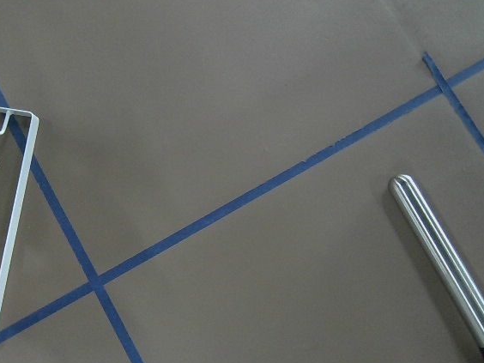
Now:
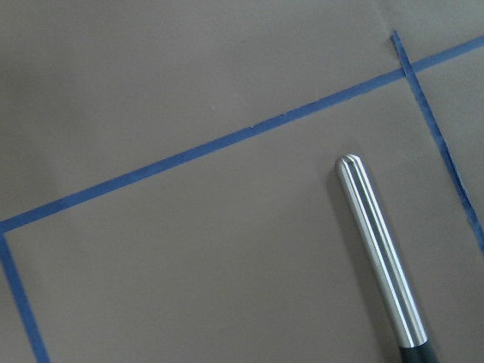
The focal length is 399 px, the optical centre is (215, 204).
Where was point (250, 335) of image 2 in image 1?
[332, 354]
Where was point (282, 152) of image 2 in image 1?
[337, 180]
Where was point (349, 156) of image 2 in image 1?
[401, 176]
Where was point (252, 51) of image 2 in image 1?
[296, 93]
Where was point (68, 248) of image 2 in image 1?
[158, 292]
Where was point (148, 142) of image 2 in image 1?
[214, 189]
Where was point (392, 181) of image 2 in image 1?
[445, 192]
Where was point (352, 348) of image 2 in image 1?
[431, 356]
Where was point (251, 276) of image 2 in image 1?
[325, 298]
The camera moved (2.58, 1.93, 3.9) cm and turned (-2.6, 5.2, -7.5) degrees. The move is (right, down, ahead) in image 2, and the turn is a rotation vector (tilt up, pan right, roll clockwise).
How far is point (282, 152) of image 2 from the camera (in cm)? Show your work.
Same point in image 1: (337, 180)
Lens distortion: small
Without the rotation = (337, 180) rotated by (2.6, -5.2, 7.5) degrees = (302, 176)
Shift in y = 176 - 152 = 24 px
Pixels from centre = 176 - 204 = -28 px
Depth = (focal length · move down - pixels from centre · move ahead) / shift = (399 · 1.93 - (-28) · 3.9) / 24 = (770.07 - (-109.2)) / 24 = 879.27 / 24 = 36.6 cm
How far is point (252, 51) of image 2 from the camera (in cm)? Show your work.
Same point in image 1: (296, 93)
Lens distortion: small
Without the rotation = (296, 93) rotated by (2.6, -5.2, 7.5) degrees = (275, 84)
Shift in y = 84 - 51 = 33 px
Pixels from centre = 84 - 204 = -120 px
Depth = (focal length · move down - pixels from centre · move ahead) / shift = (399 · 1.93 - (-120) · 3.9) / 33 = (770.07 - (-468)) / 33 = 1238.07 / 33 = 37.5 cm
